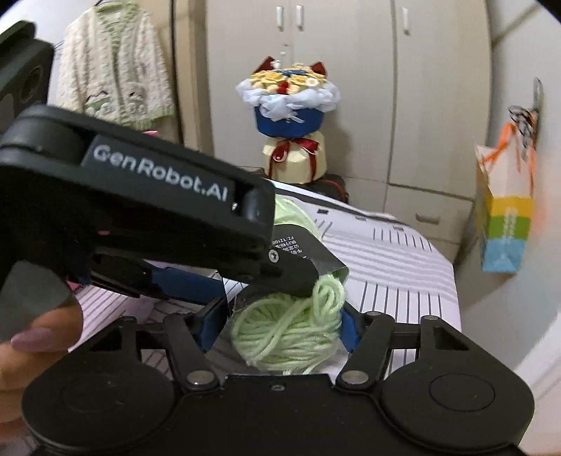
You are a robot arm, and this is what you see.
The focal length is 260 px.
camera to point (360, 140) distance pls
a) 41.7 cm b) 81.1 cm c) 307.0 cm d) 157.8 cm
b)
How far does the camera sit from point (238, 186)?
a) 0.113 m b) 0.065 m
b)
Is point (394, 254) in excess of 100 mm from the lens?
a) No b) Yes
b)
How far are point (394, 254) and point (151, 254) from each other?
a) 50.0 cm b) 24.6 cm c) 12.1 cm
b)
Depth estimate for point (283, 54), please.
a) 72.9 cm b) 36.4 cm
a)
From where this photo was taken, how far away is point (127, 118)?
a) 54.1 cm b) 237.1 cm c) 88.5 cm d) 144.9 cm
c)
